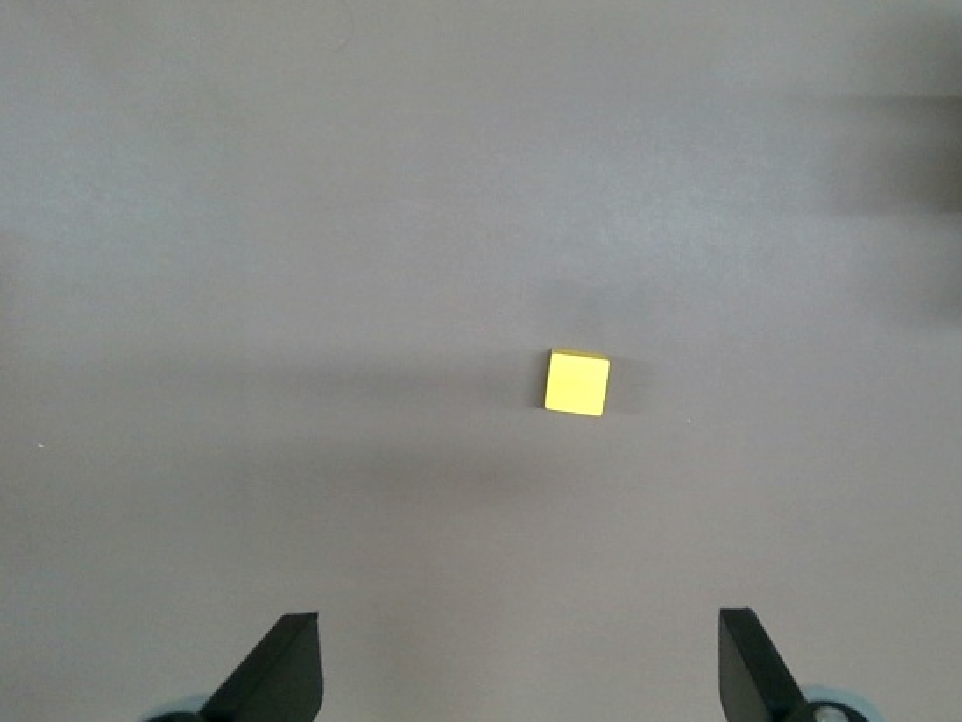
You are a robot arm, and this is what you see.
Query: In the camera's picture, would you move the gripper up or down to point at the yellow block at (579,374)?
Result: Up
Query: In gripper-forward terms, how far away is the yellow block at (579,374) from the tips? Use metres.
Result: ~0.421 m
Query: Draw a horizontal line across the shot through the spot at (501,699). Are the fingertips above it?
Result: Yes
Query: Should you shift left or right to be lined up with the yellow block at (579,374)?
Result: Right
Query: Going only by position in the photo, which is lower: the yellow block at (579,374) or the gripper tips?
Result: The gripper tips
